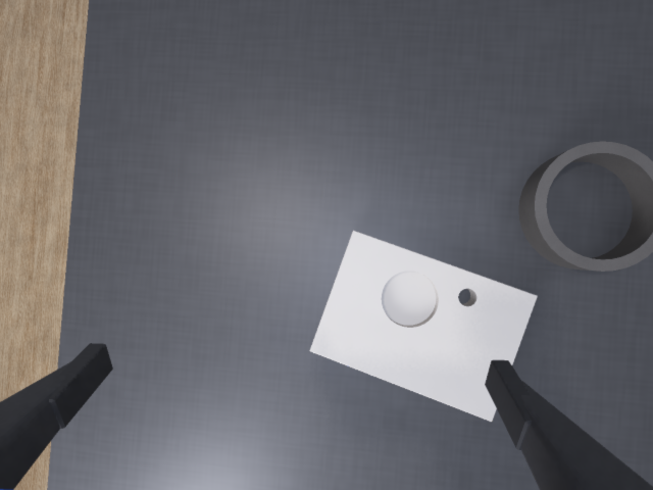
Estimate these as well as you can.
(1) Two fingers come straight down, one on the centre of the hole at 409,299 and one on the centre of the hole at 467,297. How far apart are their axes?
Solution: 4.3 cm.
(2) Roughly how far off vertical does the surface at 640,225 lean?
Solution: 0°.
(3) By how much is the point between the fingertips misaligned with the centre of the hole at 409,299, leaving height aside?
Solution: 5.9 cm.
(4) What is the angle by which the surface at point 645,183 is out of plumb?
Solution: 0°.
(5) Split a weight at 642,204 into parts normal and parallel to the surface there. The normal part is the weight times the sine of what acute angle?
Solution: 0°.
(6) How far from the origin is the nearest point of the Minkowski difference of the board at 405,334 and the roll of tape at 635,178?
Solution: 3.0 cm.
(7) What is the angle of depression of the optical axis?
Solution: 85°.
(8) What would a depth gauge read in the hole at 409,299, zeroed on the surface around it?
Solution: 0.9 cm.
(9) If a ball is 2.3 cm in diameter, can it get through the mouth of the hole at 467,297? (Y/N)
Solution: N.
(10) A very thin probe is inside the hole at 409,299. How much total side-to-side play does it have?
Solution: 4.3 cm.
